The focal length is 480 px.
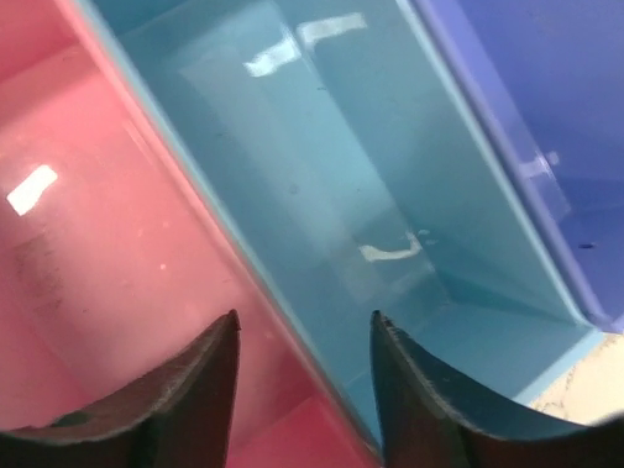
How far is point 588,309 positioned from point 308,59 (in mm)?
133

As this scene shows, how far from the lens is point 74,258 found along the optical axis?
6.72 inches

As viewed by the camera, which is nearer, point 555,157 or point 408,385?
point 408,385

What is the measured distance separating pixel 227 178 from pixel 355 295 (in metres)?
0.068

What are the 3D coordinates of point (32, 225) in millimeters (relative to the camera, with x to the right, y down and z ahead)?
(-98, -3, 167)

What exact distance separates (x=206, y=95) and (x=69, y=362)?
0.110 m

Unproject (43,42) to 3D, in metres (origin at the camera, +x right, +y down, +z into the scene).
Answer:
(-0.087, -0.062, 0.158)

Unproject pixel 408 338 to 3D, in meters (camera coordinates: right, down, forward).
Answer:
(0.024, 0.026, 0.120)

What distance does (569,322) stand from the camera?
143 millimetres

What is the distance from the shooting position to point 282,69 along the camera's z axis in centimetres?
19.1

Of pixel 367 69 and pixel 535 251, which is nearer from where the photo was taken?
pixel 535 251

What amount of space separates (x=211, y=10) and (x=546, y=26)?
12.5 cm

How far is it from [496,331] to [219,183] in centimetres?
11.3

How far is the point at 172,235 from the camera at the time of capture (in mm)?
179

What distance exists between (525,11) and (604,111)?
0.048 m

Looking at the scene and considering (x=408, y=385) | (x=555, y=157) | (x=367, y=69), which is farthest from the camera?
(x=555, y=157)

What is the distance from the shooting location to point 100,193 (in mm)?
173

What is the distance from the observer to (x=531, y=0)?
7.18 inches

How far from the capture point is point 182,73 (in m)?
0.180

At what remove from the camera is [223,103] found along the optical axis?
0.602 ft

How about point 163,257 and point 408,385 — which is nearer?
point 408,385

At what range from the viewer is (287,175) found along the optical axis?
7.43 inches

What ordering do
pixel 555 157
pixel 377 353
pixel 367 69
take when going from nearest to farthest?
pixel 377 353 → pixel 367 69 → pixel 555 157
